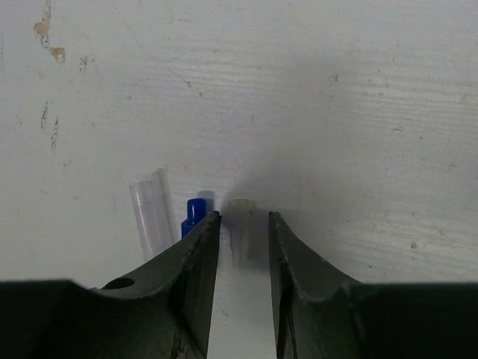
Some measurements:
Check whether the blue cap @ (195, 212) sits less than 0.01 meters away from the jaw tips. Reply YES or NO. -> NO
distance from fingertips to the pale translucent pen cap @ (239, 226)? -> 0.009 meters
